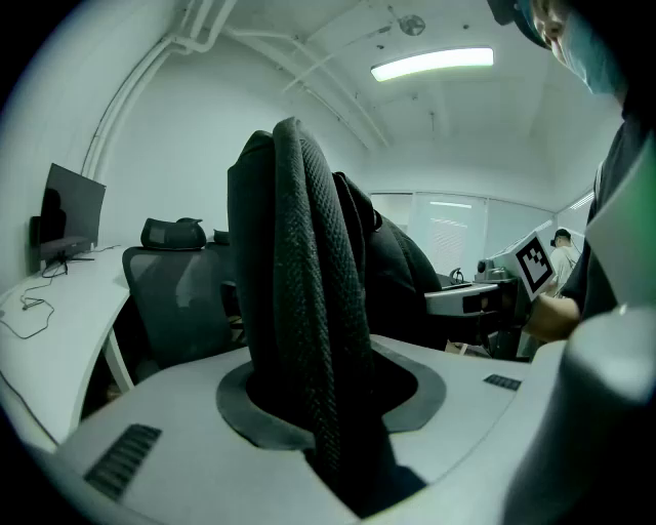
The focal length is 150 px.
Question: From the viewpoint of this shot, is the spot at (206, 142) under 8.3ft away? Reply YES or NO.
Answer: YES

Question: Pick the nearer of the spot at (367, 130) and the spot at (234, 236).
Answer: the spot at (234, 236)

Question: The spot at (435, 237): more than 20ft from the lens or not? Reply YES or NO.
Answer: NO

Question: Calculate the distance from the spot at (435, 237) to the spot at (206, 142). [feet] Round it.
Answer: roughly 12ft

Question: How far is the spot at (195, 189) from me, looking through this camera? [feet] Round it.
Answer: roughly 4ft

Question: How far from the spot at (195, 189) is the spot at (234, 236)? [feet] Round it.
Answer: roughly 6ft

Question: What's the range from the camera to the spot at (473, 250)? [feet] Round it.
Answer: roughly 7ft

